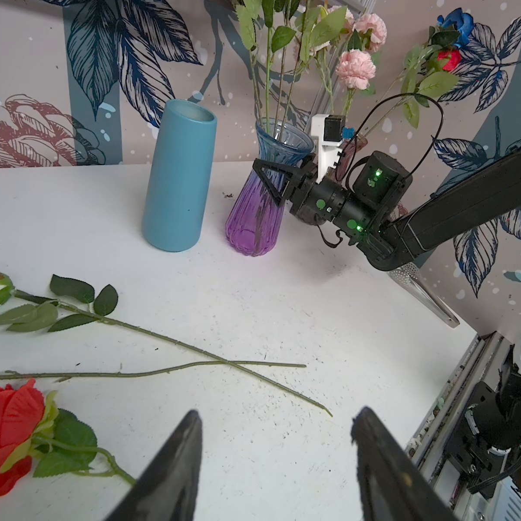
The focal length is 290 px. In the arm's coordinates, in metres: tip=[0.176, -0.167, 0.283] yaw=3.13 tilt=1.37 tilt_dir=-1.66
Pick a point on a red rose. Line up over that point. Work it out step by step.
Red rose: at (3, 415)
Going straight down, the gripper lands: below the image
Offset right in the image ≈ -0.162 m
Offset up in the image ≈ 0.074 m
Image right, in the arm's axes = (cos(yaw), sin(yaw)) = (cos(3.13), sin(3.13)) = (-1.000, 0.012)
Image up, in the arm's axes = (-sin(yaw), cos(yaw)) = (-0.012, -1.000)
Move = offset right · image right + offset up · image up = -0.162 · (-1.000, 0.012) + 0.074 · (-0.012, -1.000) = (0.161, -0.076) m
Goal = tip + move = (0.176, -0.167) + (0.161, -0.076) = (0.337, -0.243) m
Distance to move = √(0.161² + (-0.076)²) = 0.178 m
Lined up to begin with (within 0.02 m)? 0.178 ≥ 0.02, so no
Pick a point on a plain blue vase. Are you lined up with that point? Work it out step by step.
Plain blue vase: at (182, 161)
Going straight down, the gripper lands: below the image
Offset right in the image ≈ -0.099 m
Offset up in the image ≈ 0.361 m
Image right, in the arm's axes = (cos(yaw), sin(yaw)) = (cos(3.13), sin(3.13)) = (-1.000, 0.012)
Image up, in the arm's axes = (-sin(yaw), cos(yaw)) = (-0.012, -1.000)
Move = offset right · image right + offset up · image up = -0.099 · (-1.000, 0.012) + 0.361 · (-0.012, -1.000) = (0.095, -0.362) m
Goal = tip + move = (0.176, -0.167) + (0.095, -0.362) = (0.271, -0.529) m
Distance to move = √(0.095² + (-0.362)²) = 0.374 m
Lined up (within 0.02 m)? 0.374 ≥ 0.02, so no
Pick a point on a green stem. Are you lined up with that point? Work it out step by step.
Green stem: at (20, 294)
Going straight down, the gripper lands: below the image
Offset right in the image ≈ -0.239 m
Offset up in the image ≈ 0.216 m
Image right, in the arm's axes = (cos(yaw), sin(yaw)) = (cos(3.13), sin(3.13)) = (-1.000, 0.012)
Image up, in the arm's axes = (-sin(yaw), cos(yaw)) = (-0.012, -1.000)
Move = offset right · image right + offset up · image up = -0.239 · (-1.000, 0.012) + 0.216 · (-0.012, -1.000) = (0.236, -0.219) m
Goal = tip + move = (0.176, -0.167) + (0.236, -0.219) = (0.412, -0.386) m
Distance to move = √(0.236² + (-0.219)²) = 0.322 m
Lined up (within 0.02 m)? 0.322 ≥ 0.02, so no
